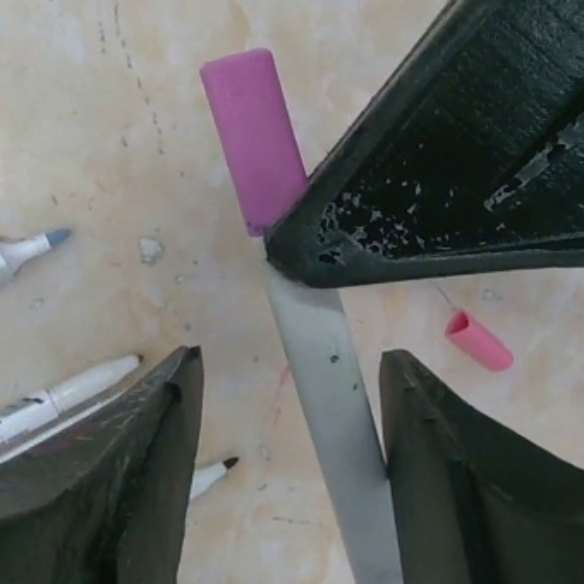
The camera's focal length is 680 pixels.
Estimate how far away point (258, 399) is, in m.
0.245
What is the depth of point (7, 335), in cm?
20.8
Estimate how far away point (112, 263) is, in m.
0.220
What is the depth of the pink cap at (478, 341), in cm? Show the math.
Physical span ≈ 3.2 cm
Edge pixels: (451, 321), (510, 365)
Span in pixels = √((510 − 451)² + (365 − 321)²) = 74 px
Distance = focal length × physical span / span in pixels = 680 × 3.2 / 74 = 29.4 cm
